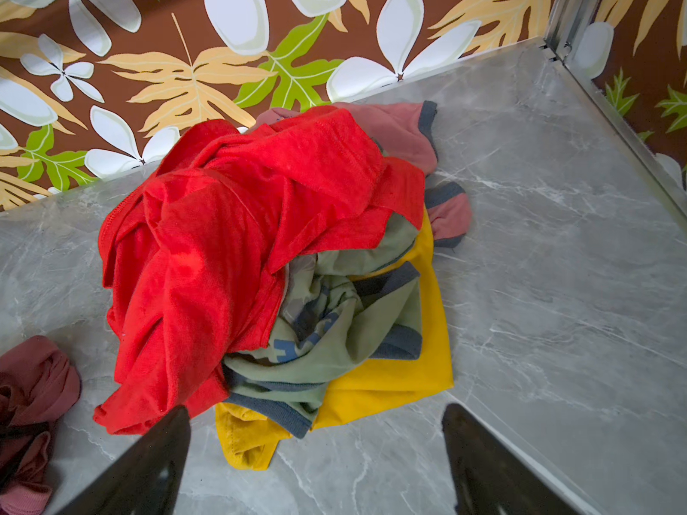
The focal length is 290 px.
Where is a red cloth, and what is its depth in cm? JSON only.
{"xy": [244, 201], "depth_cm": 18.1}
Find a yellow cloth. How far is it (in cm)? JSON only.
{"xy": [387, 383], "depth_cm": 24.2}
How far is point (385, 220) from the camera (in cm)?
23.7
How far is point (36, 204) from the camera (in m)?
0.603
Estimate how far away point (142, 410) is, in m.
0.186
